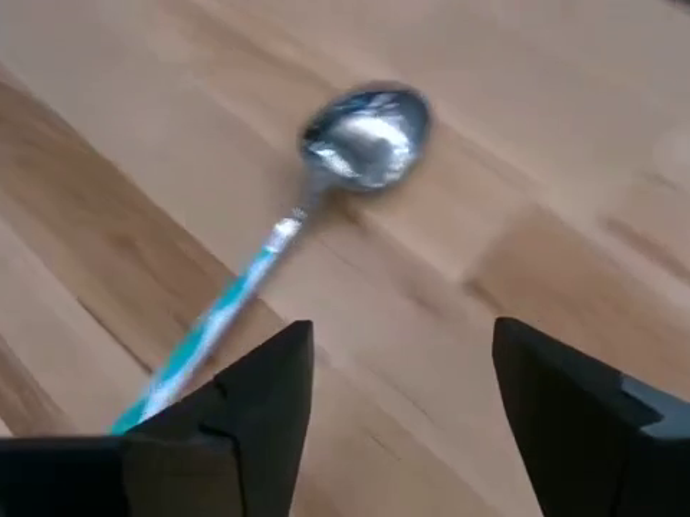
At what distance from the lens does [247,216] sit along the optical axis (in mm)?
168

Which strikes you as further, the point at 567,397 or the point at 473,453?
the point at 473,453

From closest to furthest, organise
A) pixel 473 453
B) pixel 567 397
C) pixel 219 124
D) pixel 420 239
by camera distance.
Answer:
pixel 567 397, pixel 473 453, pixel 420 239, pixel 219 124

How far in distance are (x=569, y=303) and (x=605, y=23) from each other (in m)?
0.107

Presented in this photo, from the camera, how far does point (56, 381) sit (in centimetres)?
16.3

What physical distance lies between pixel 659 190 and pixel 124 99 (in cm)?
20.1

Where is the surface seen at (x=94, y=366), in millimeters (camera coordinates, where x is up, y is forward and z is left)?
(-37, 162, 86)

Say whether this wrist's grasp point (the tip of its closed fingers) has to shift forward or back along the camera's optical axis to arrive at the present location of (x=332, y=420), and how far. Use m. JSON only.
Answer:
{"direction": "forward", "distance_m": 0.036}

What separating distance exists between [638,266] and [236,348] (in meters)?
0.132

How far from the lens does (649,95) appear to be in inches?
6.17

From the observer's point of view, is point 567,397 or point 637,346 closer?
point 567,397

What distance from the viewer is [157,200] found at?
0.176 m

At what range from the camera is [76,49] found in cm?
20.3

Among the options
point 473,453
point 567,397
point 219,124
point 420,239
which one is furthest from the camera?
point 219,124

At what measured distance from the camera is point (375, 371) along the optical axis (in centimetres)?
14.7

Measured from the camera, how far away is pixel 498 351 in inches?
4.01

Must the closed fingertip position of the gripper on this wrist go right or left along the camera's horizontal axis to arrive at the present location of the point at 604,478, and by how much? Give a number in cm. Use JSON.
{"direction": "right", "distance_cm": 2.2}

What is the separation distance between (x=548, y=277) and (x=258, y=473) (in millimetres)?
113

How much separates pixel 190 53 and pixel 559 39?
144 mm

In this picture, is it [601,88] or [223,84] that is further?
[223,84]

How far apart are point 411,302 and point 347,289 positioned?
0.071ft

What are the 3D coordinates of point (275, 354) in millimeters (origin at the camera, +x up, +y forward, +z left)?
(-17, 84, 12)

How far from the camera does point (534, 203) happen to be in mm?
153

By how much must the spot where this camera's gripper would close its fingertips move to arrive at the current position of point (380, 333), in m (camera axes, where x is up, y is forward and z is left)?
(-0.006, 0.041, 0.003)

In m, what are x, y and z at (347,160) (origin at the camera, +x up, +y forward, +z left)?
(0.033, 0.158, -0.001)

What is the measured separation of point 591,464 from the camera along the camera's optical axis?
0.067 meters

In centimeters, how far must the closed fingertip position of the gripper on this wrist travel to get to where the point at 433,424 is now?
4.6
